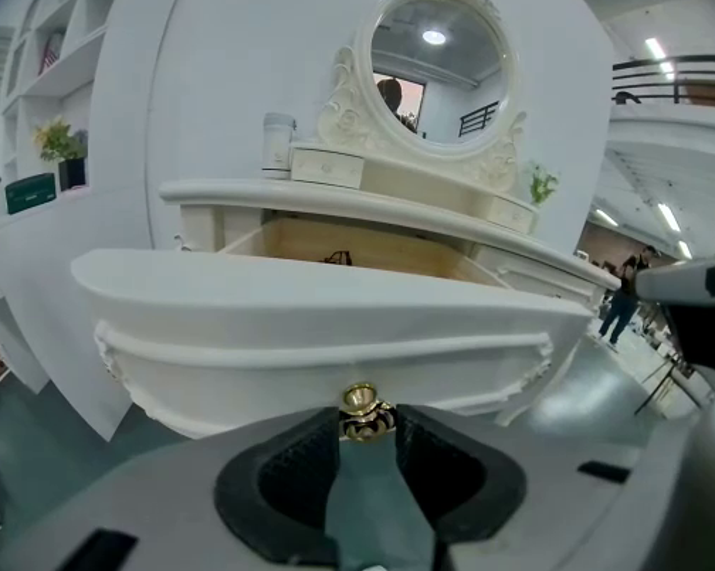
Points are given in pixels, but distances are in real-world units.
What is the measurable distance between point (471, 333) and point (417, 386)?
0.043 meters

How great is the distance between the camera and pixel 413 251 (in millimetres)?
382

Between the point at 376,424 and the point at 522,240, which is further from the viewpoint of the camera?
the point at 522,240

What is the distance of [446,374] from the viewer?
112mm

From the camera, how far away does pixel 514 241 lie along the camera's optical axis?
0.291m

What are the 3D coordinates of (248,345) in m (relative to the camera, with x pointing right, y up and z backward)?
(-0.049, -0.026, -0.087)

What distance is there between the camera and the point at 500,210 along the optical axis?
54.8 centimetres

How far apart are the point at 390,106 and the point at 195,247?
639mm

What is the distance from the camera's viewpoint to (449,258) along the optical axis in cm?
36.4

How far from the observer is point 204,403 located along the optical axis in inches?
3.58

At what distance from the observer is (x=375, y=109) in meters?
0.516

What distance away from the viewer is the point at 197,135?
53.2cm

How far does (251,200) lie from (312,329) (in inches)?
8.72

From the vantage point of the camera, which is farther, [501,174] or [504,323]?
[501,174]

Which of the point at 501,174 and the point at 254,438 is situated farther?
the point at 501,174

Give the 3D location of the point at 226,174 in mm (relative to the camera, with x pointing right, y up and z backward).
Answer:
(-428, 367, -599)

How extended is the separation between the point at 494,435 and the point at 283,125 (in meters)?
0.692

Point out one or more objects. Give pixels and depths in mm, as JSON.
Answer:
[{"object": "small brass knob", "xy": [359, 411], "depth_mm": 96}]
